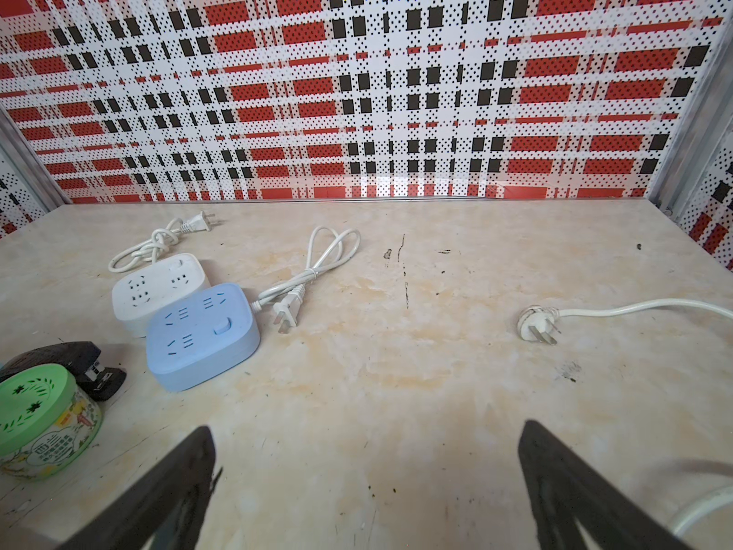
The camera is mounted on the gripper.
Input: What's the depth to pixel column 50, row 511? Roughly is fine. Answer in a sentence.
Output: Seen from the camera, pixel column 50, row 511 lies at a depth of 222 mm.
Input: Depth check: which is nearer the camera, pixel column 675, row 175 or pixel column 459, row 288? Answer in a sentence.
Output: Between pixel column 675, row 175 and pixel column 459, row 288, the one more in the foreground is pixel column 459, row 288.
Input: Along the viewing direction, how far away is pixel column 310, row 476? Roughly is fine. Answer in a sentence.
Output: From where the picture was taken, pixel column 310, row 476 is about 225 mm away.
Input: How far away from the viewer does pixel column 607, row 500 sit? Roughly is fine. Answer in a sentence.
Output: The estimated depth of pixel column 607, row 500 from the camera is 67 mm.
